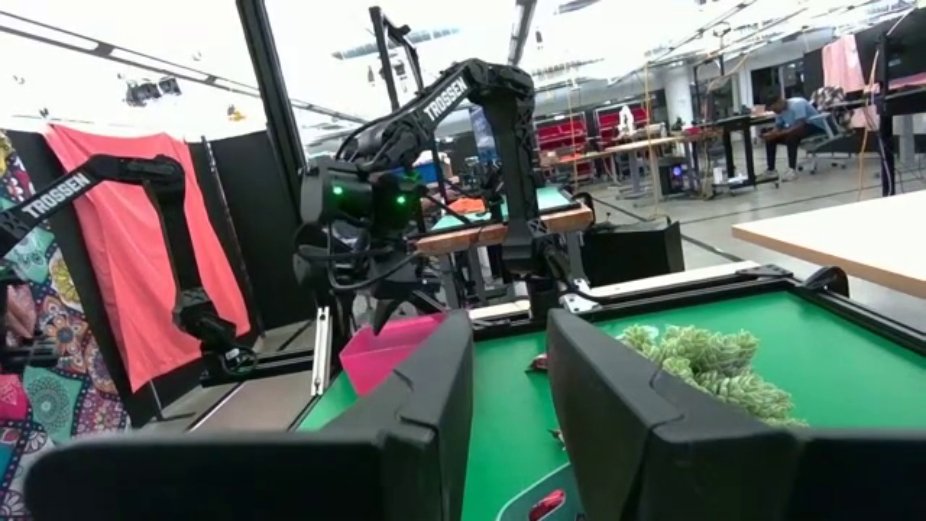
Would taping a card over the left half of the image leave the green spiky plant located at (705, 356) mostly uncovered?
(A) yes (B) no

A

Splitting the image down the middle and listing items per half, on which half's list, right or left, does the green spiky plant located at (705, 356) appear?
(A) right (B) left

A

